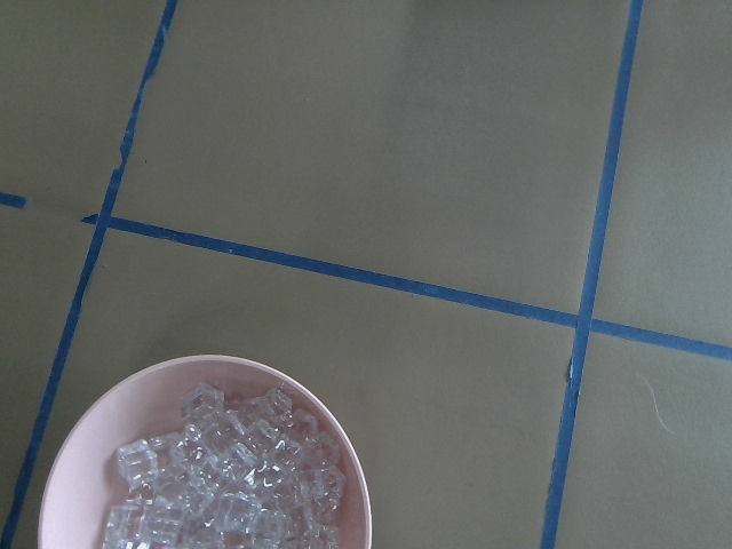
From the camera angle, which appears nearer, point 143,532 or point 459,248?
point 143,532

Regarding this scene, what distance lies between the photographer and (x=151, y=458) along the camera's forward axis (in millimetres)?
370

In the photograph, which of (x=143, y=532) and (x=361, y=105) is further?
(x=361, y=105)

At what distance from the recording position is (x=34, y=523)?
0.409m

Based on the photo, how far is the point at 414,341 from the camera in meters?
0.418

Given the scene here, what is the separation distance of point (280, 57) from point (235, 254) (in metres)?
0.178

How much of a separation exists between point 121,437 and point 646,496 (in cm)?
38.2

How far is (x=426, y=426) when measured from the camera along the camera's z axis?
1.335 ft

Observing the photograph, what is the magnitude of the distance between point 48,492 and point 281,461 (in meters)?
0.143

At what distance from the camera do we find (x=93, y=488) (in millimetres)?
354

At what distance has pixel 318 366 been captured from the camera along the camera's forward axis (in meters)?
0.418

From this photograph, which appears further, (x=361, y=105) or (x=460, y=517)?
(x=361, y=105)

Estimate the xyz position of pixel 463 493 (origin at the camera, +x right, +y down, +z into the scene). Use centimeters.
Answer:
(7.2, 16.6, 39.8)

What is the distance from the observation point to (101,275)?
1.440 ft

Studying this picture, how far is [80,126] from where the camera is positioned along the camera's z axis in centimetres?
46.1

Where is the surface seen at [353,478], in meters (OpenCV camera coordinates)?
(-0.008, 0.130, 0.334)

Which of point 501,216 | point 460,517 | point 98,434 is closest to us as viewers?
point 98,434

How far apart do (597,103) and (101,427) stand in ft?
1.470

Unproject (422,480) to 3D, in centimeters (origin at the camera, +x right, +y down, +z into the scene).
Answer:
(4.2, 15.8, 40.1)

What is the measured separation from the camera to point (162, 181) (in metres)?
0.449

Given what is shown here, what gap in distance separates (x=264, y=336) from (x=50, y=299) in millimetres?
183

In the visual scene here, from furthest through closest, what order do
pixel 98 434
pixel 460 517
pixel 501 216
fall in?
pixel 501 216
pixel 460 517
pixel 98 434

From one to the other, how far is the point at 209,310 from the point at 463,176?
23.5cm
